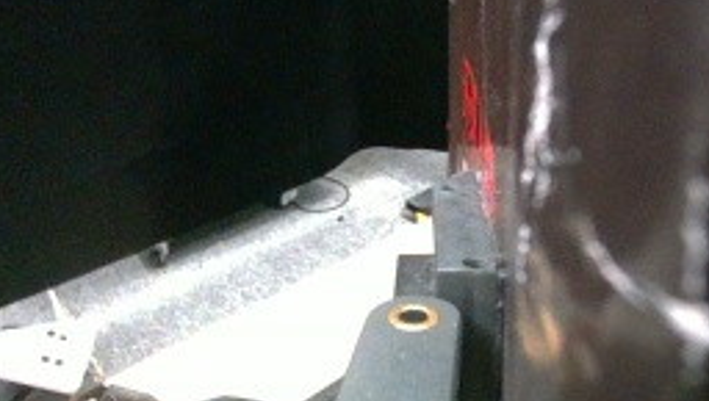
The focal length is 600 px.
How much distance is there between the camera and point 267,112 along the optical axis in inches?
61.95

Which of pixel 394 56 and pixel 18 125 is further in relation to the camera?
pixel 394 56

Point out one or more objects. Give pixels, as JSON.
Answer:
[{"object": "magazine", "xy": [688, 128]}]

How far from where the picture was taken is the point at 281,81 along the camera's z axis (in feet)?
5.095

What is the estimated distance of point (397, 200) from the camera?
6.045 ft

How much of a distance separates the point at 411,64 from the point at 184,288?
84.6 centimetres

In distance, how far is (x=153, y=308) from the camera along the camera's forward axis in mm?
1542

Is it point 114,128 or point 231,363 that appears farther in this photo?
point 114,128

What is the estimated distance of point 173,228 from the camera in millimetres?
1577

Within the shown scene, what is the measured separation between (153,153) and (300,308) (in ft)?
3.273

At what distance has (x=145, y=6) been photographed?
127.6cm

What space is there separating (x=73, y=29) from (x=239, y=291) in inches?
27.34

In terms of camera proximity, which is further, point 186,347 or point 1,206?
point 1,206

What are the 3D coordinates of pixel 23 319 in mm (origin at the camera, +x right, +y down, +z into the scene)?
(-741, 269, 1490)

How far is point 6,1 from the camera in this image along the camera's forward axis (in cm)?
114.2

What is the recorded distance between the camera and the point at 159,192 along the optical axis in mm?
1502

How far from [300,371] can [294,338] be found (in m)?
0.040

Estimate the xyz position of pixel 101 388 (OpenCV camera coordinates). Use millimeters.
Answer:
(-177, 133, 459)
